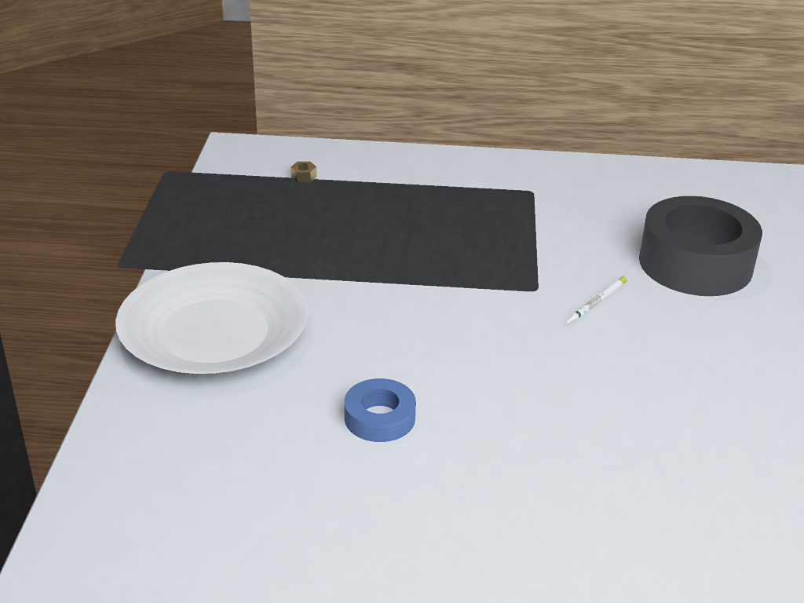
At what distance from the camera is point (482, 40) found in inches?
64.59

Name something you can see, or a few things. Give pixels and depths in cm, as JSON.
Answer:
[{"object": "nut", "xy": [303, 172], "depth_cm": 128.4}, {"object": "plate", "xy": [211, 318], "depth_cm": 107.0}]

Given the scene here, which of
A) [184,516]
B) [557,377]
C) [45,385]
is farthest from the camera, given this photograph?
[45,385]

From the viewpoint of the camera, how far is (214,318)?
1070 millimetres

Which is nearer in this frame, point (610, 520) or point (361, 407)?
point (610, 520)

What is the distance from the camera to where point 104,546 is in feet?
2.76

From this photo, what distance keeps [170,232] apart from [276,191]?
13.6 cm

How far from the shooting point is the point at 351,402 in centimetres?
95.1

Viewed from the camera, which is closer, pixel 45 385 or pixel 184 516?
pixel 184 516

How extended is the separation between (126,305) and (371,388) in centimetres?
25.5

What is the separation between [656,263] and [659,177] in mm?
219

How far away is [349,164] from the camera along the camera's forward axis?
133.1 cm

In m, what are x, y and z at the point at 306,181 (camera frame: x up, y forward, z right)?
(0.136, 1.291, -0.108)

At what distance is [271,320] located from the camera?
106.5cm

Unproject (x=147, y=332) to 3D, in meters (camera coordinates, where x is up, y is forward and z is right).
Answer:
(-0.028, 1.041, -0.232)

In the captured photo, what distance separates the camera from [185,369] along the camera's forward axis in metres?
0.98

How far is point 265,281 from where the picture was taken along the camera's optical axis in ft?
3.60

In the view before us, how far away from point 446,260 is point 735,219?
0.29 meters
